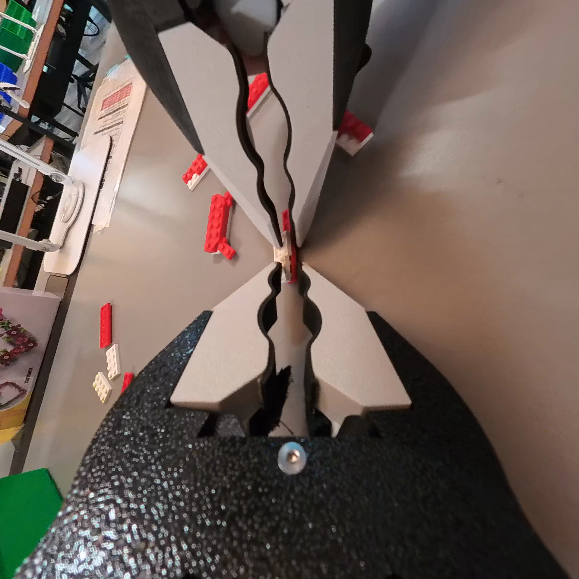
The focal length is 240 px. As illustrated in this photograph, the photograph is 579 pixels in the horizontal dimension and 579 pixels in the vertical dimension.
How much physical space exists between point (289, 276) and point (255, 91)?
166mm

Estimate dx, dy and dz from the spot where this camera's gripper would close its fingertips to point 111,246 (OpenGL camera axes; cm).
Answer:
(-22.6, 3.9, -15.6)

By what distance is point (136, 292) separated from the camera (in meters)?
0.257

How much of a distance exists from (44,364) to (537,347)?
0.526m

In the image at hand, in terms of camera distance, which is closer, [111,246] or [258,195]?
[258,195]

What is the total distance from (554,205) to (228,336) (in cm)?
13.8

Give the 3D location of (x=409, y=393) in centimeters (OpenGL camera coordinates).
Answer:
(3.3, -2.8, -6.6)

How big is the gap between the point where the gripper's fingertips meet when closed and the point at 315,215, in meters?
0.037

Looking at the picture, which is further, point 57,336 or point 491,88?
point 57,336

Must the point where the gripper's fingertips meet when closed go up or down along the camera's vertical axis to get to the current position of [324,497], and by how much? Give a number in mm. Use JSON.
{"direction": "down", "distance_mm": 53}

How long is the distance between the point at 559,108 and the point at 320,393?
0.153 meters

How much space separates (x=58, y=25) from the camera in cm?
127.6

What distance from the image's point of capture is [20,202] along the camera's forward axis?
118.7 centimetres

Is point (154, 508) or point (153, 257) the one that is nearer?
point (154, 508)

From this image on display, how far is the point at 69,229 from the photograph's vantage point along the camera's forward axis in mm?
391

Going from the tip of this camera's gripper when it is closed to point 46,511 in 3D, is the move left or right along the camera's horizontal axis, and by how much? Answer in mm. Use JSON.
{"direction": "left", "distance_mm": 237}

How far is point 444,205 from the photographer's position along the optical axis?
11.9 cm

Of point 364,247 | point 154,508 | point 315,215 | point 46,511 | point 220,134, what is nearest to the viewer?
point 154,508

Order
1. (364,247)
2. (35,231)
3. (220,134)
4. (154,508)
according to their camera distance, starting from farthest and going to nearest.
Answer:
(35,231) → (364,247) → (220,134) → (154,508)

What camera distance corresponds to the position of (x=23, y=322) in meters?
0.337

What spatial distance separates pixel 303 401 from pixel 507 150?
0.158 metres

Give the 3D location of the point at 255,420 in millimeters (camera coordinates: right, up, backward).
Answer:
(-21, -82, -152)

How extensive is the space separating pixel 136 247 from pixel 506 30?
1.081ft

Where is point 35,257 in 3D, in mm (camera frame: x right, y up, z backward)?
(-1359, 173, -1298)

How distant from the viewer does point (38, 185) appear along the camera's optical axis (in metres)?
1.182

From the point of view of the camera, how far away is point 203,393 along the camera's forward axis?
6.6 cm

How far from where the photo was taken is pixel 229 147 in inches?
4.39
